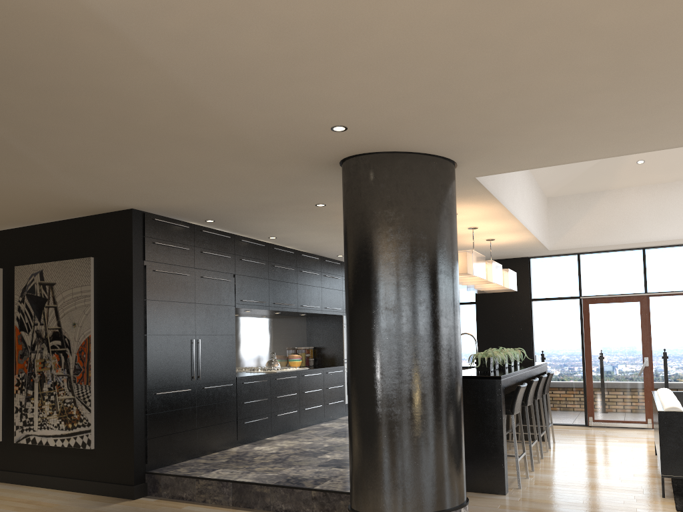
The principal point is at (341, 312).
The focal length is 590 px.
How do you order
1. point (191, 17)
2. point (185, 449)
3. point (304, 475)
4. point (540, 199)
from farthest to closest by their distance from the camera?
point (540, 199)
point (185, 449)
point (304, 475)
point (191, 17)

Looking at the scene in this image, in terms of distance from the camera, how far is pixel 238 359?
810 cm

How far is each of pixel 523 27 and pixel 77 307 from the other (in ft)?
16.1

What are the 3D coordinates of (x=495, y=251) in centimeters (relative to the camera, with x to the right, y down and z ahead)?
(234, -93, 892)

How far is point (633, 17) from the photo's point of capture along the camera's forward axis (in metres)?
2.46

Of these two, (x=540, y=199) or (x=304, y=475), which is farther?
(x=540, y=199)

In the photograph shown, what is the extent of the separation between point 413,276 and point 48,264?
403 centimetres

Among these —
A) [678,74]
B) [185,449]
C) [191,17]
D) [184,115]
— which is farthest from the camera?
[185,449]

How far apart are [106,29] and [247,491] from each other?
149 inches

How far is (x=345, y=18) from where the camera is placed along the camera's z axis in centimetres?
241

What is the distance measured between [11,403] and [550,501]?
5.50 metres

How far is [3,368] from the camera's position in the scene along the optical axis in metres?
6.38

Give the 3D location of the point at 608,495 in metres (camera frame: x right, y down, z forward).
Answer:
(2.37, 1.62, 5.22)

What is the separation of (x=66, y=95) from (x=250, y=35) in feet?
3.90

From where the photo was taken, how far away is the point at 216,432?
6539 mm

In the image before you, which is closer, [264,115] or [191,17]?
[191,17]

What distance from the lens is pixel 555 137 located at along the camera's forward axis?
3921mm

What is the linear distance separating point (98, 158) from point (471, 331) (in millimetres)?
7311

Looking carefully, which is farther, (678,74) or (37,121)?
(37,121)

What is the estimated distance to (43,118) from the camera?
3.38 m

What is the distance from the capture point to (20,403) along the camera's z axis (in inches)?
243

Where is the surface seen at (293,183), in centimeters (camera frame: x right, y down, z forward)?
(-39, -107, 487)

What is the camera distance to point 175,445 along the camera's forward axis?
5.95 meters
